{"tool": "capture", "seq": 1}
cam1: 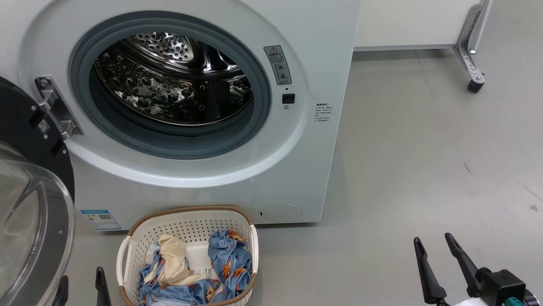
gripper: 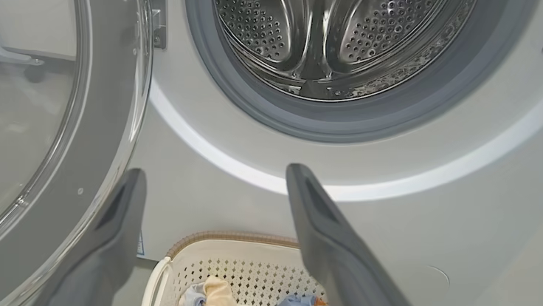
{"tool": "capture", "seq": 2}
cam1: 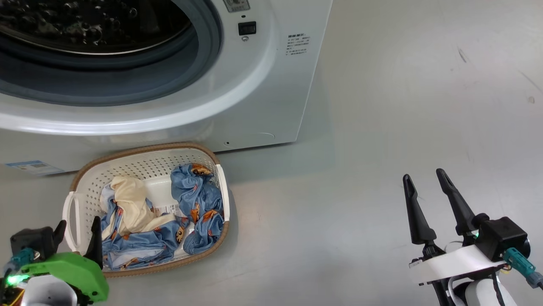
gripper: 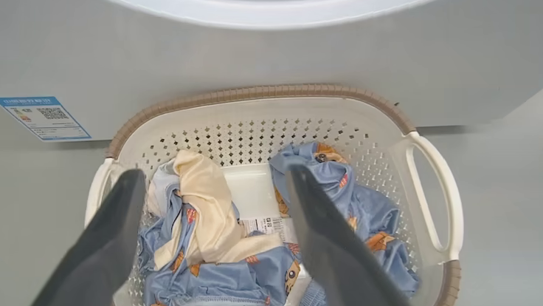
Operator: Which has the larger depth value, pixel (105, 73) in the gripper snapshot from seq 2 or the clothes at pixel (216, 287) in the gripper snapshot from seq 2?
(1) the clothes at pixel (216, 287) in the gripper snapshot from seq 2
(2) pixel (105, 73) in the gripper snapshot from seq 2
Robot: 1
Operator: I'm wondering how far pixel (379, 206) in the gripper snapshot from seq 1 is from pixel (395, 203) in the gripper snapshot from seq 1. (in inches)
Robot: 0.7 in.
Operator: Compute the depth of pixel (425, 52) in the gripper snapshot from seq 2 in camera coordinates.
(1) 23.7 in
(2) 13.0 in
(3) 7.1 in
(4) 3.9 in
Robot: 2
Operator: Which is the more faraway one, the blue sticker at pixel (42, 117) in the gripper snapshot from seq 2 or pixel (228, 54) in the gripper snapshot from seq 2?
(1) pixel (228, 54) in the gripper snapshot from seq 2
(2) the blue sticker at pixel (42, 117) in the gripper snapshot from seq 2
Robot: 2
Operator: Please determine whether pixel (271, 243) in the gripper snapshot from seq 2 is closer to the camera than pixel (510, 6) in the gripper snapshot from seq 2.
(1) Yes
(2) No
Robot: 2
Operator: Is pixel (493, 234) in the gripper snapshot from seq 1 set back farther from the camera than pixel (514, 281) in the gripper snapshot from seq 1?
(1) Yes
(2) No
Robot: 2
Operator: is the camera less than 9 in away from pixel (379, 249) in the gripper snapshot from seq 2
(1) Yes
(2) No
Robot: 2
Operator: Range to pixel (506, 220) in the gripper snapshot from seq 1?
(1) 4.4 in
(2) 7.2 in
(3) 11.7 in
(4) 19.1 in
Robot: 4
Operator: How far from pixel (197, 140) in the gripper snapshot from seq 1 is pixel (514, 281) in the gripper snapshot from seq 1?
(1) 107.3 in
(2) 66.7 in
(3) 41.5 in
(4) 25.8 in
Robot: 4
